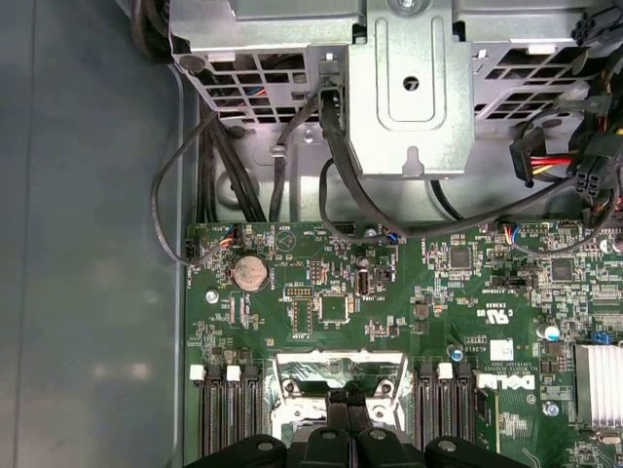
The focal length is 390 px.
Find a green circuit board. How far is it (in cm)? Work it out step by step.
Location: (424, 299)
Endpoints: (186, 341), (572, 348)
Apparent size = √((572 − 186)² + (348 − 341)²) = 386 px
Physical size ≈ 22.4 cm
Depth = focal length × physical size / apparent size = 390 × 22.4 / 386 = 22.6 cm
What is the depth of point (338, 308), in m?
0.23
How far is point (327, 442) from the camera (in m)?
0.10
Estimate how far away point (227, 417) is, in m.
0.22
